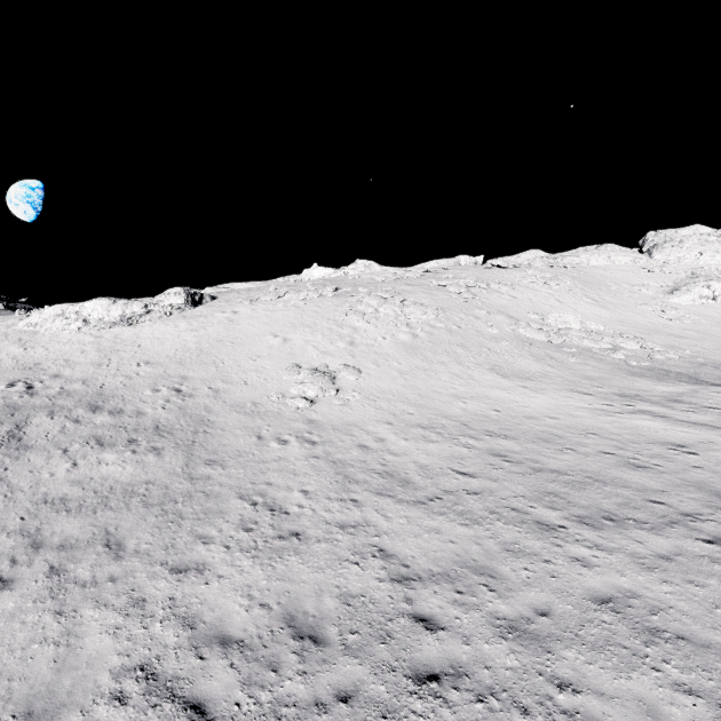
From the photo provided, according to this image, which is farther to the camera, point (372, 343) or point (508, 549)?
point (372, 343)

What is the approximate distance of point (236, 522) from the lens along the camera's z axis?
10.2 metres

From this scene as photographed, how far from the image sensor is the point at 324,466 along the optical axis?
1310 cm

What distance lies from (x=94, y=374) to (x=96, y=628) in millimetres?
17764

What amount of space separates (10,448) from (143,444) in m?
4.54

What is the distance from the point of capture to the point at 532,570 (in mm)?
8372

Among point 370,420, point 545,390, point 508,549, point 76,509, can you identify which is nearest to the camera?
point 508,549

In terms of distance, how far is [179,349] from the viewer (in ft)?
81.8

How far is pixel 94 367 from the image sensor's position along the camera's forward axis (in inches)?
864

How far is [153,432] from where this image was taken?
15301 mm

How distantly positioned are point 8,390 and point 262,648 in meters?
20.3

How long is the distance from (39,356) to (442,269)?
39486 mm

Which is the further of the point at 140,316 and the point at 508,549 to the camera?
the point at 140,316

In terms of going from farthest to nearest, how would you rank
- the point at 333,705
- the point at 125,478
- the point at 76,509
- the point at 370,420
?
the point at 370,420, the point at 125,478, the point at 76,509, the point at 333,705

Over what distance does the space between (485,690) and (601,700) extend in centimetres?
175

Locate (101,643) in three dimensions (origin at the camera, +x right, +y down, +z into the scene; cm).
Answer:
(-483, 527, 681)

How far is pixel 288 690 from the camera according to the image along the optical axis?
19.6ft

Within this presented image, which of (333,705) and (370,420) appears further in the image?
(370,420)

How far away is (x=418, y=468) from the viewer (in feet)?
42.1

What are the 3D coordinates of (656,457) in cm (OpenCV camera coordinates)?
(1058, 346, 1313)

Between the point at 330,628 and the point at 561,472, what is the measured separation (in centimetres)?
920

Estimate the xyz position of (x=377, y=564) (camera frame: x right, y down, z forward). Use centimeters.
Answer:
(39, 481, 863)

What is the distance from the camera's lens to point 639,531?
9484mm
